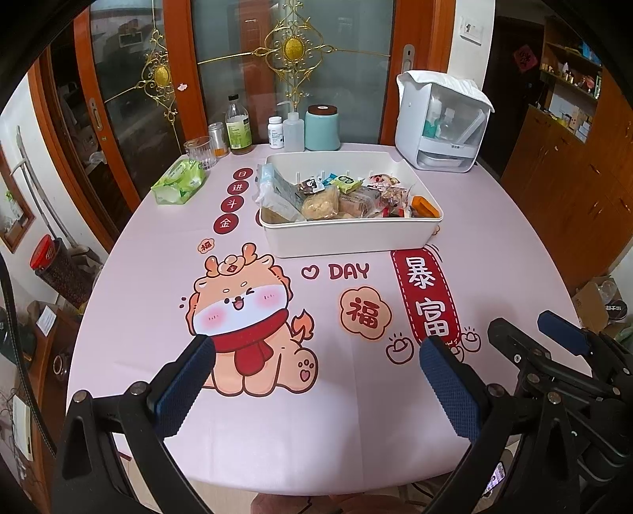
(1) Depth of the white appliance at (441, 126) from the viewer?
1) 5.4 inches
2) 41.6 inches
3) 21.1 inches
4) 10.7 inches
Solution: 3
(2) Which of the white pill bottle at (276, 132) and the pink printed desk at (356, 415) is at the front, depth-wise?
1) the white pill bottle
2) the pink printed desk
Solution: 2
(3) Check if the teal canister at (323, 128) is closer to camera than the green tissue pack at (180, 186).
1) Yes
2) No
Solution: 2
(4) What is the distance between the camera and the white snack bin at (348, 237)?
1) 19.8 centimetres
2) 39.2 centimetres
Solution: 2
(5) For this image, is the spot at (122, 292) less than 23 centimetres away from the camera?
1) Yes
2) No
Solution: 2
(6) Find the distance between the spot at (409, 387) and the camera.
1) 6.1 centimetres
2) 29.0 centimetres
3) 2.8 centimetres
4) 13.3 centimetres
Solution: 2
